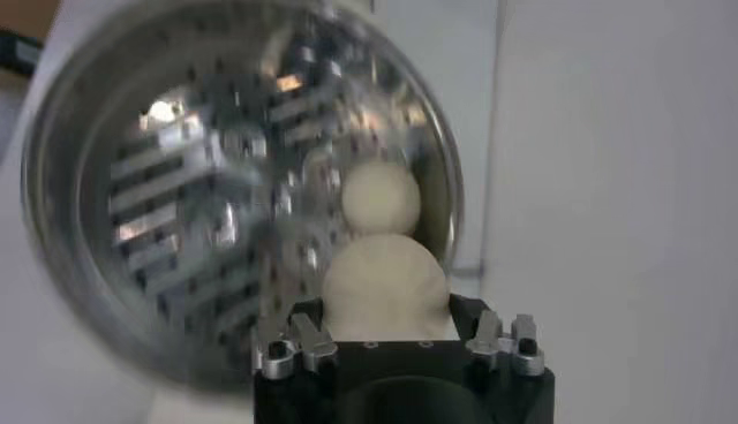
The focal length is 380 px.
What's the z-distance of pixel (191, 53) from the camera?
12.6 inches.

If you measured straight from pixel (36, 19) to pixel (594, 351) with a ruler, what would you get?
60.0 inches.

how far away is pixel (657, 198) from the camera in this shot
16.1 inches.

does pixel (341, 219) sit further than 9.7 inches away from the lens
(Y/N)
Y.

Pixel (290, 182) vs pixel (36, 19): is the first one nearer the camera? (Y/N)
Y.

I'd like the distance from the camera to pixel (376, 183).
12.9 inches.

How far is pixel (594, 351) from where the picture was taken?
16.8 inches.

